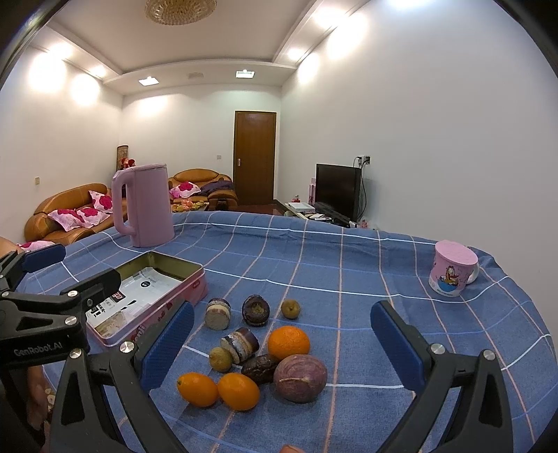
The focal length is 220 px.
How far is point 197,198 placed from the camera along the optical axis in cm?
316.8

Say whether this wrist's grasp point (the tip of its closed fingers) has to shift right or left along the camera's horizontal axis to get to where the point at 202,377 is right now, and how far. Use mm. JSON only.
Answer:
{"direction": "left", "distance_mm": 73}

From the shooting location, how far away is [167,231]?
53.8 cm

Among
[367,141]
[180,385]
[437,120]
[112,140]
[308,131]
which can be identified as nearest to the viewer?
[180,385]

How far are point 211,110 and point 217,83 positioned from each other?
2.164ft

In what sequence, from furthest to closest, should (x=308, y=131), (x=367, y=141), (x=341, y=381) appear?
(x=308, y=131), (x=367, y=141), (x=341, y=381)

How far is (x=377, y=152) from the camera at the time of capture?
1.47 meters

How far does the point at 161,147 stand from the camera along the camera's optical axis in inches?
142.78

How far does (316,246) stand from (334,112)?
213.8 cm

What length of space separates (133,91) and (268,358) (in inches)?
210.79

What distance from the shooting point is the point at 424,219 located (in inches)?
43.22

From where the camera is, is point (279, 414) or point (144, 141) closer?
point (279, 414)

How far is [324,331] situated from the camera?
262 millimetres

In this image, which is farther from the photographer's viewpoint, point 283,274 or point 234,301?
point 283,274

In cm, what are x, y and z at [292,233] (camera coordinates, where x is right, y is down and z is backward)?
(2.6, -1.4, -50.6)

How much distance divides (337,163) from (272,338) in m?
2.19

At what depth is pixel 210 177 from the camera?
12.698ft

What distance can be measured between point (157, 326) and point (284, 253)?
407 millimetres

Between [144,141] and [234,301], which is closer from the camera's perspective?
[234,301]

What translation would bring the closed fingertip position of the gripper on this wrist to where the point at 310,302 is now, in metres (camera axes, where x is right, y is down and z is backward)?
(0.044, 0.062, -0.194)

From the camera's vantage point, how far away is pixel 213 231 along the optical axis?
0.55m

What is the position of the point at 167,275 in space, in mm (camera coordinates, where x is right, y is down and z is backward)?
(-221, 69, -371)

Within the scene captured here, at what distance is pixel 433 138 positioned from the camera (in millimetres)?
922

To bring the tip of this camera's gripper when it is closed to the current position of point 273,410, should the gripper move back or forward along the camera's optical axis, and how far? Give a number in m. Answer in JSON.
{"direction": "forward", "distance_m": 0.024}

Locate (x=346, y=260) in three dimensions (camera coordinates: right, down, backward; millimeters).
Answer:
(141, 45, -453)

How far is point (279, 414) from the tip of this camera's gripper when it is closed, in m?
0.13

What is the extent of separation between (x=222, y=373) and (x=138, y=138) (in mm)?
4909
